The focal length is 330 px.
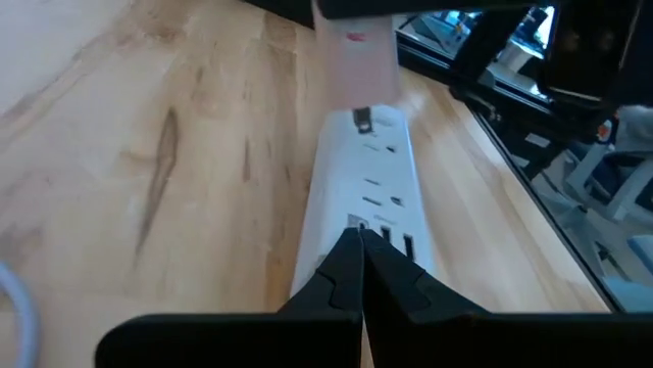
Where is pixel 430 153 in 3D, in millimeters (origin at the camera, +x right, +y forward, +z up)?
(91, 298, 29)

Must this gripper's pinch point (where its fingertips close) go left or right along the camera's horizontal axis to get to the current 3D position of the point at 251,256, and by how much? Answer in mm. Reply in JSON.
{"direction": "left", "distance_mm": 46}

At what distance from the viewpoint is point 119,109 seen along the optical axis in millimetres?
182

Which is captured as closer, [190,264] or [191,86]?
[190,264]

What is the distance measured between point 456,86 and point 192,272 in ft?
1.44

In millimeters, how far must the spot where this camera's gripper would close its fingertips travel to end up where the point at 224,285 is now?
63

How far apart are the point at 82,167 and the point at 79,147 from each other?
0.01 m

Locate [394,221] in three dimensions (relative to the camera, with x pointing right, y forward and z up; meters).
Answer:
(0.027, 0.137, -0.015)

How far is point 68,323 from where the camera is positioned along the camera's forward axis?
0.344ft

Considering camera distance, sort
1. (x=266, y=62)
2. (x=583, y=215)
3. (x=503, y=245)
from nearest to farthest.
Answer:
(x=503, y=245), (x=266, y=62), (x=583, y=215)

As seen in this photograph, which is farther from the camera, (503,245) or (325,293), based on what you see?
(503,245)

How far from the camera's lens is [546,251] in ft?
0.84

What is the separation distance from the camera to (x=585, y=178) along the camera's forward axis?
1.56 metres

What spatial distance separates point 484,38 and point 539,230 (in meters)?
0.27

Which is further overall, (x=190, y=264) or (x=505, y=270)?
(x=505, y=270)

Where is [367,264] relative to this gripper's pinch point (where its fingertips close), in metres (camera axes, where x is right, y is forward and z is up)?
(-0.001, -0.028, 0.000)

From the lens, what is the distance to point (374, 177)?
0.526 ft

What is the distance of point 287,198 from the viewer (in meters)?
0.19

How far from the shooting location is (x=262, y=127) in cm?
22.5

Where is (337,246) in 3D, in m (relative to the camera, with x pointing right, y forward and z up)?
(0.002, 0.089, -0.016)

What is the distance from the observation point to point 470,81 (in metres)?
0.47

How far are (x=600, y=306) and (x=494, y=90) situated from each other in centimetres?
34.0

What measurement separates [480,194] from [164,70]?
262 millimetres

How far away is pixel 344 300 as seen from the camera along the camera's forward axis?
6.1 cm

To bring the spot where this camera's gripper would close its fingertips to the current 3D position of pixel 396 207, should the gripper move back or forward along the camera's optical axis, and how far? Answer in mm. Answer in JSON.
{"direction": "forward", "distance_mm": 36}

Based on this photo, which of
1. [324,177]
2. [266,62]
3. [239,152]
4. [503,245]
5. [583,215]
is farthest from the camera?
[583,215]
